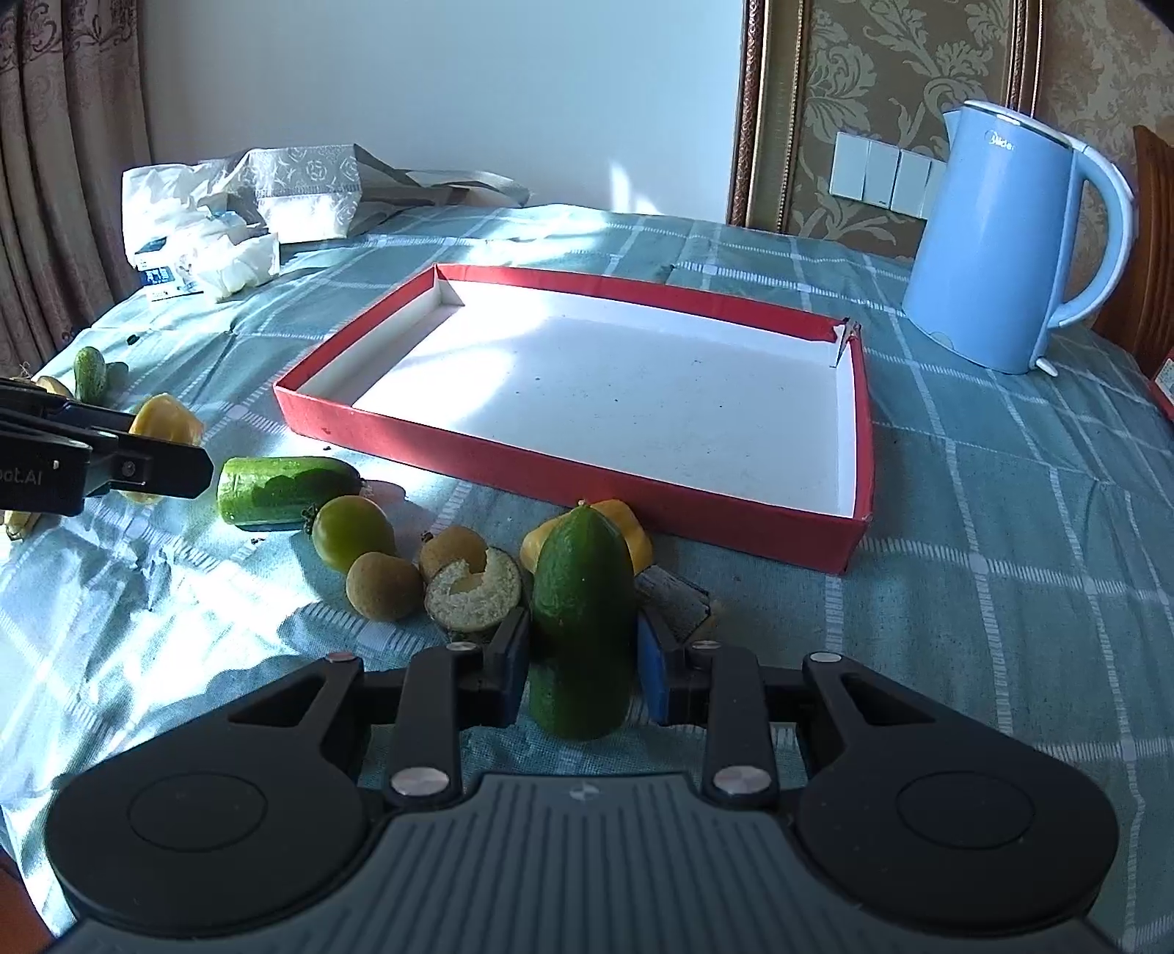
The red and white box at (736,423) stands 33 mm high.
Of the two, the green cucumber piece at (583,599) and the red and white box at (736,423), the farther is the red and white box.
